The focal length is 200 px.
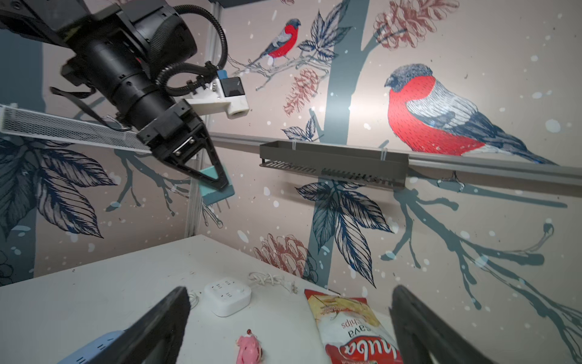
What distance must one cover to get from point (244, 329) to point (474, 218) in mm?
603

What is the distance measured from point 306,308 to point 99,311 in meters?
0.459

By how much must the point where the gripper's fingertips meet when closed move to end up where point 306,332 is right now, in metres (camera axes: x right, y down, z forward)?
(0.037, 0.273, 0.365)

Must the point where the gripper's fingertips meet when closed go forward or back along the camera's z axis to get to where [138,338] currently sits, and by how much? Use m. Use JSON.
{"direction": "back", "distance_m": 0.029}

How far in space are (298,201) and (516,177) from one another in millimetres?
556

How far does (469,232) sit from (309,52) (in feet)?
2.311

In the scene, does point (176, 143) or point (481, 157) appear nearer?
point (176, 143)

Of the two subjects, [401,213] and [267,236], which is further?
[267,236]

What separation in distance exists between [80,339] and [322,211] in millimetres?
610

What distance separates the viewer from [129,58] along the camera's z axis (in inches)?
9.55

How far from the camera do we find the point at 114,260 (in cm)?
61.0

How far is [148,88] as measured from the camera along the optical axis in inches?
9.51

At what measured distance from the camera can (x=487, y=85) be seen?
1.657ft

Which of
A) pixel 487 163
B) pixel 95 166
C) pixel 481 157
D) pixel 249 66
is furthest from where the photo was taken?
pixel 249 66

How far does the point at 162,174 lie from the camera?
2.624 ft

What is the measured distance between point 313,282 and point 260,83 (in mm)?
719

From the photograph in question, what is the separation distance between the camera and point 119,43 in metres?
0.240

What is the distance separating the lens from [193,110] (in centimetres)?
25.0

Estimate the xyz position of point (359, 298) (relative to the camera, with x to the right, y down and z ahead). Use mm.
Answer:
(196, 320, 581)

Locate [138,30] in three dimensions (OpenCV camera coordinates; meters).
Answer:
(-0.176, -0.161, 0.236)

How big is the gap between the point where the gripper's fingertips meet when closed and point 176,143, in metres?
0.215

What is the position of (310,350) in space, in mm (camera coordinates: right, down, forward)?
(42, 327, 414)

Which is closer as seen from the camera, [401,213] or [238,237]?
[401,213]

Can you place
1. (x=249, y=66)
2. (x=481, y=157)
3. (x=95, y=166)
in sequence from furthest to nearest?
(x=249, y=66) > (x=95, y=166) > (x=481, y=157)

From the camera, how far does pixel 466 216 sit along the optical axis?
51.9cm

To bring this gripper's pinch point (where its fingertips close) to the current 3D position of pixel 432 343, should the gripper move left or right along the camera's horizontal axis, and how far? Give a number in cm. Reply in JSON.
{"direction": "right", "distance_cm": 4.7}

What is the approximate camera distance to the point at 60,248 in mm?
578
